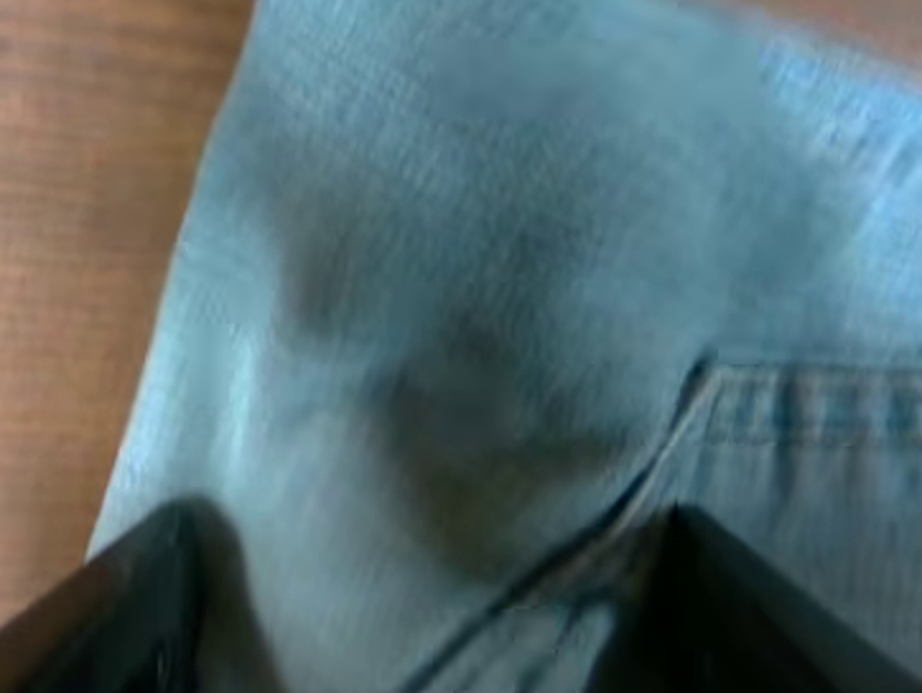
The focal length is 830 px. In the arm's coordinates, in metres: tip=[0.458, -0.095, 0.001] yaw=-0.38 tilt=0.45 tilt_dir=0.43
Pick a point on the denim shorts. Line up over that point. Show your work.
Denim shorts: at (612, 243)
Spot straight below the gripper: (419, 535)
Gap right in the picture: about 0.027 m
Gap up in the picture: about 0.034 m
Picture right, in the arm's axes = (cos(yaw), sin(yaw)) = (cos(-0.38), sin(-0.38)) = (0.929, -0.371)
Picture up, in the arm's axes = (-sin(yaw), cos(yaw)) = (0.371, 0.929)
Move = gap right * picture right + gap up * picture up = 0.027 * (0.929, -0.371) + 0.034 * (0.371, 0.929) = (0.038, 0.022) m
New position = tip + move = (0.458, -0.095) + (0.038, 0.022) = (0.496, -0.073) m
Length of the move = sqrt(0.038^2 + 0.022^2) = 0.044 m
Lined up already (within 0.02 m)? 0.044 >= 0.02, so no
